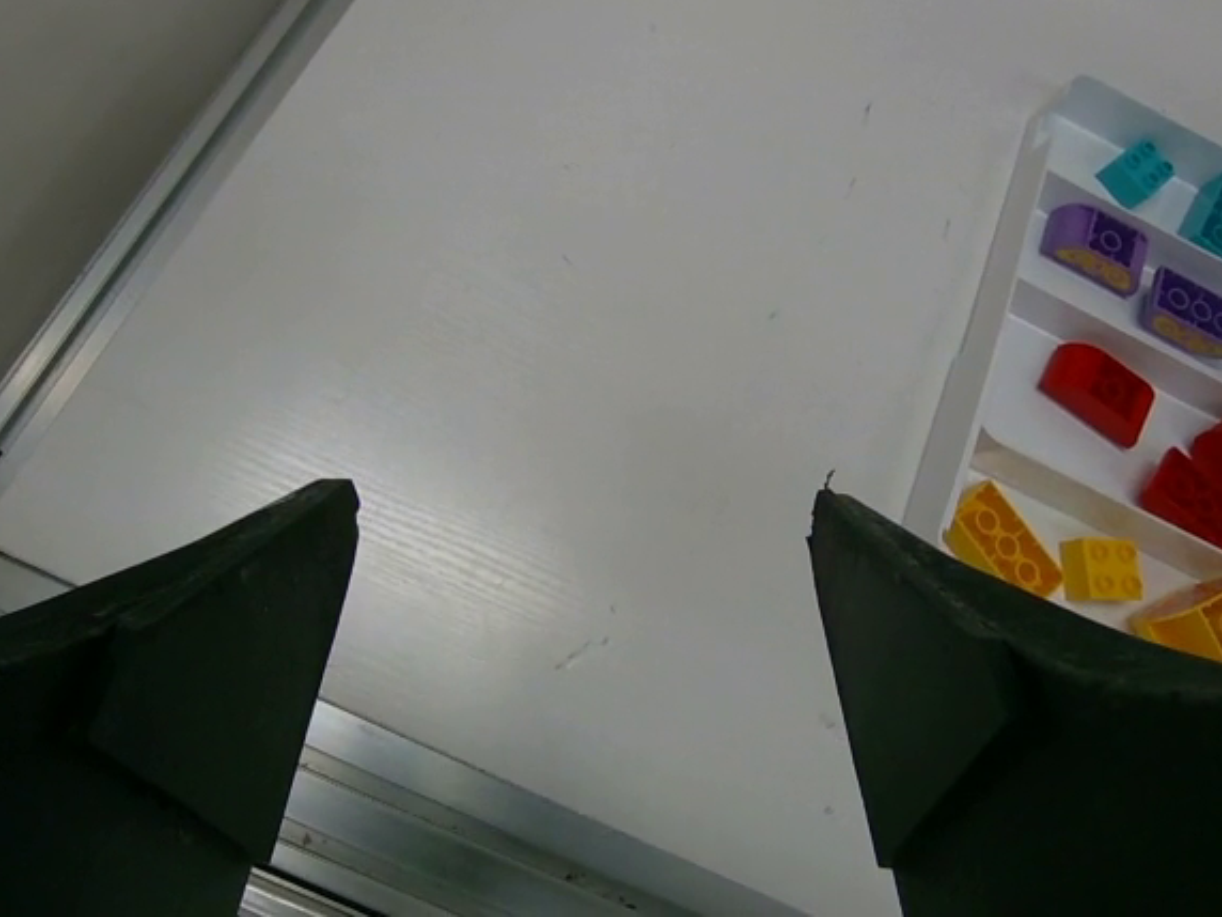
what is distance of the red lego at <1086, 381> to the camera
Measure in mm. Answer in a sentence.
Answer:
The camera is 460 mm from the red lego at <1086, 381>.
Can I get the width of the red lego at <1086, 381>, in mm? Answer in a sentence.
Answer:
I'd put it at 37 mm.
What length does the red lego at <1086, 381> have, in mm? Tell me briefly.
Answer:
Roughly 61 mm.
